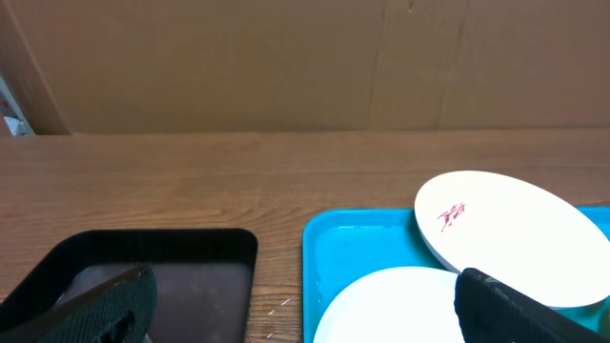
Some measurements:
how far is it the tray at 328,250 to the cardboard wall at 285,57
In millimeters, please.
about 367 millimeters
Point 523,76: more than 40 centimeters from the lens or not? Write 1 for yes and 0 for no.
1
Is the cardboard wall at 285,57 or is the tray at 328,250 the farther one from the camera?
the cardboard wall
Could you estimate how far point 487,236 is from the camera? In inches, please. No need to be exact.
about 13 inches
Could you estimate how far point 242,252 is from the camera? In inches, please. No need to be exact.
about 12 inches
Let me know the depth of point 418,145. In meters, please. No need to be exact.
about 0.57 meters
